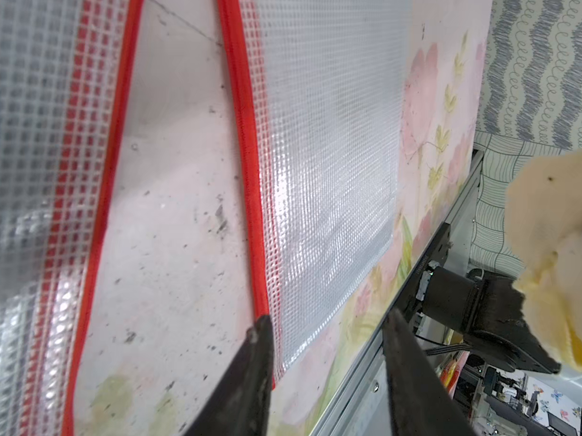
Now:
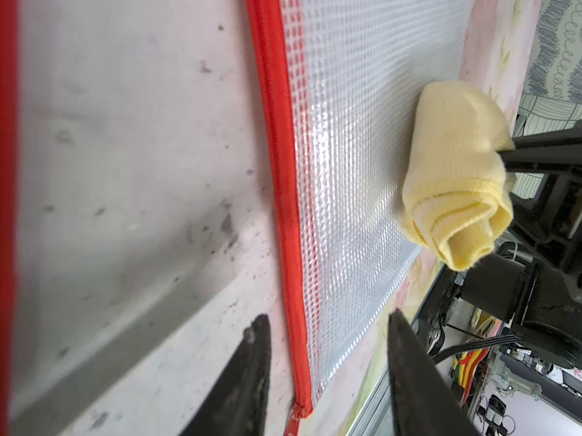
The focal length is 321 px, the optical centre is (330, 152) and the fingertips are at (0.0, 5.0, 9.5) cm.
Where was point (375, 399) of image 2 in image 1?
[344, 396]
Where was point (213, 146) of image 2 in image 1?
[214, 158]
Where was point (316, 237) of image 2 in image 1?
[276, 231]
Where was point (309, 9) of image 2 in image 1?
[270, 73]
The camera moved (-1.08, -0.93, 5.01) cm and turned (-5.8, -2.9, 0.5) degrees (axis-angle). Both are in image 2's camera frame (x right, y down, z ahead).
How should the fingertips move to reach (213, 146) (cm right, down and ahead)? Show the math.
Match in image 1: (214, 158)
Lens distortion: small, but non-square pixels can throw off triangulation
Depth ≈ 8.3 cm
Right of the camera = (x − centre x) × depth / focal length = (213 − 330) × 8.3 / 321 = -3.0 cm
Down from the camera = (y − centre y) × depth / focal length = (146 − 152) × 8.3 / 321 = -0.2 cm
Offset = (right, down, depth) − fingertips = (-3.0, -0.2, 8.3) − (0.0, 5.0, 9.5) = (-3.0, -5.2, -1.2) cm
Between the fingers? no
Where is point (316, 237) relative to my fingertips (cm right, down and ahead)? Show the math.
Match in image 1: (276, 231)
Lens distortion: small
With the camera's turn undone = (276, 231) rotated by (5.8, 2.9, -0.5) degrees = (294, 197)
Shift in y = 197 − 237 = -40 px
Pixels from centre = 197 − 152 = 45 px
Depth = (focal length × move down − pixels from centre × move ahead) / shift = (321 × (-0.93) − 45 × 5.01) / (-40) = (-298.53 − 225.45) / (-40) = -523.98 / (-40) = 13.1 cm
Right of the camera ≈ -0.6 cm
Down from the camera ≈ 3.3 cm
Offset = (right, down, depth) − fingertips = (-0.6, 3.3, 13.1) − (0.0, 5.0, 9.5) = (-0.6, -1.7, 3.6) cm
Between the fingers? no
